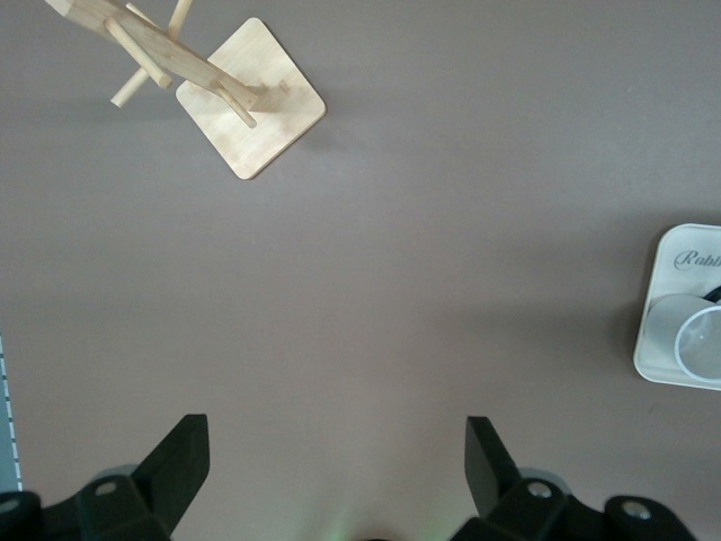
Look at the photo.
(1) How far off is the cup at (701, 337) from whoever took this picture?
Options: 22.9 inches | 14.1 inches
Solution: 22.9 inches
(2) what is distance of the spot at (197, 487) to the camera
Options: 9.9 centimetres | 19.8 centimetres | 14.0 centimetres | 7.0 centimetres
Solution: 14.0 centimetres
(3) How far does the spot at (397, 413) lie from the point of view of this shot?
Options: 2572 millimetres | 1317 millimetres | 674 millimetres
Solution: 674 millimetres
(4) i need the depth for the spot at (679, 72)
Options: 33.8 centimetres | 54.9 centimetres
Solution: 54.9 centimetres
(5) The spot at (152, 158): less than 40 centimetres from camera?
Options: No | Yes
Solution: No
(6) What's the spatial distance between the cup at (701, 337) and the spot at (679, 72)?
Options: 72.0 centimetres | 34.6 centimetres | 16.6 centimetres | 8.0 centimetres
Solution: 34.6 centimetres
